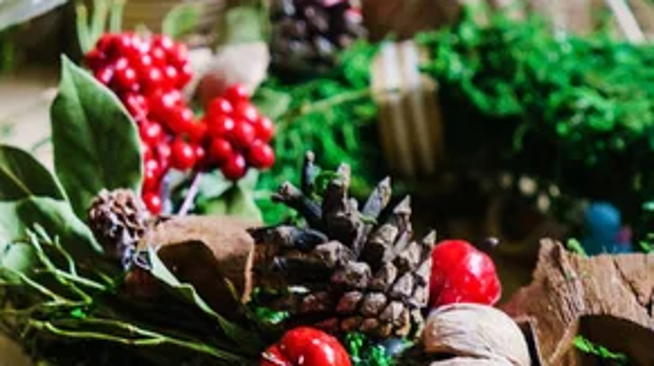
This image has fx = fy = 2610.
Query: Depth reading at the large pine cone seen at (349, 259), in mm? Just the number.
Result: 717
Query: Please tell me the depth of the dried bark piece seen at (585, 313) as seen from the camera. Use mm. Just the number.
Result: 718
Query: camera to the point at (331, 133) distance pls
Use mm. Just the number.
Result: 850
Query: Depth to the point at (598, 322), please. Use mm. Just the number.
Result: 717
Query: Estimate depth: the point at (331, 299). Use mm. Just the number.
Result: 719
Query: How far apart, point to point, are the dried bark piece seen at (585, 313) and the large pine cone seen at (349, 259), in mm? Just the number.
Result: 67
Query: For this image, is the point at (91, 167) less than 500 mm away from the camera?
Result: no
